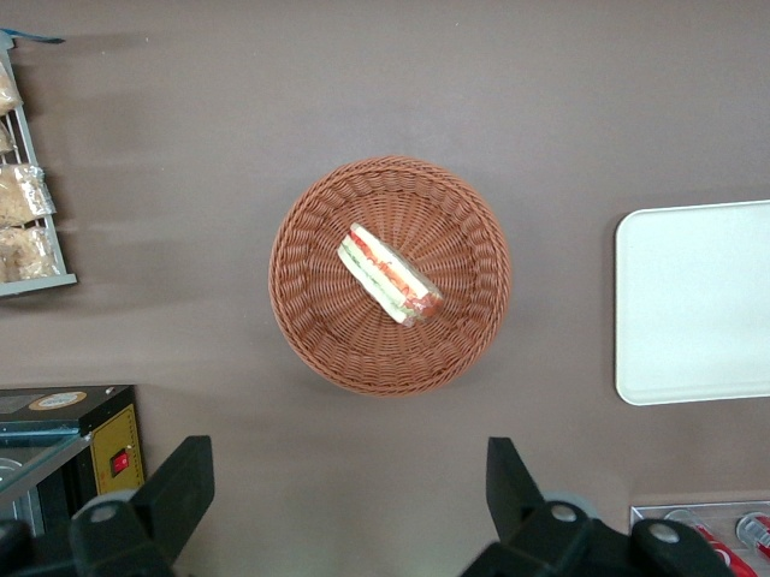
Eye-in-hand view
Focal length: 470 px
Tell me how wide the round reddish-brown wicker basket is.
[a] 417mm
[b] 292mm
[c] 595mm
[d] 204mm
b

What's the depth of the tray in this frame?
[a] 619mm
[b] 1232mm
a

Estimate how far the red switch near (120,462) lies from the brown table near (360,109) in the physical scene.
[a] 547mm
[b] 1514mm
[c] 2519mm
[d] 910mm
a

What's the actual width across the sandwich?
[a] 55mm
[b] 27mm
[c] 6mm
[d] 13mm
a

